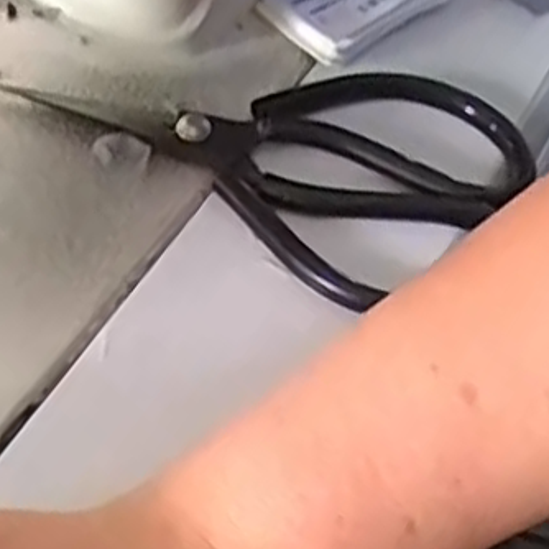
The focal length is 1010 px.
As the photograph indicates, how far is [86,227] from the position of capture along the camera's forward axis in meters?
0.34

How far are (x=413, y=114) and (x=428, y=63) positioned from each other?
0.02 metres

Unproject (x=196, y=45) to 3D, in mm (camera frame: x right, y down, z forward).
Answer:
(-30, -87, 384)

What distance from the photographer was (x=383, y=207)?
0.35 metres

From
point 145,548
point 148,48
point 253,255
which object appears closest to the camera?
point 145,548

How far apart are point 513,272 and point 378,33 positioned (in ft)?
0.54

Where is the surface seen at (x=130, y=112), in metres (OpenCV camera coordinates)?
(-0.050, -0.056, 0.352)

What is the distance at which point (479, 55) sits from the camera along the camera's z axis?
1.313 feet

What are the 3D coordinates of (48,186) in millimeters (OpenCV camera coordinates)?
(-77, -30, 344)

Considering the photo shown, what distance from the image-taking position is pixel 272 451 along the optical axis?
0.24 meters

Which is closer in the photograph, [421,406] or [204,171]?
[421,406]

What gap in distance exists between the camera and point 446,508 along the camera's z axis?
238mm

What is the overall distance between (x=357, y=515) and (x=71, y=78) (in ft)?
0.69

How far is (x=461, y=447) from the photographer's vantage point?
23.9 centimetres

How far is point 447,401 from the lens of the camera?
23.9 centimetres

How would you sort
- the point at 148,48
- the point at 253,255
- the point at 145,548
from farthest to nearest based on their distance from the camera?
the point at 148,48
the point at 253,255
the point at 145,548

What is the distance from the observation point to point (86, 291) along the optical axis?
0.32m

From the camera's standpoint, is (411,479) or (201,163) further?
(201,163)

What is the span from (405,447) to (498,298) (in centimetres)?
4.5

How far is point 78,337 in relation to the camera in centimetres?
31.3

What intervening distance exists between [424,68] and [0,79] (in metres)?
0.16

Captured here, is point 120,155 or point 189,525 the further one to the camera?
point 120,155

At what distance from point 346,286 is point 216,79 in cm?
10.4
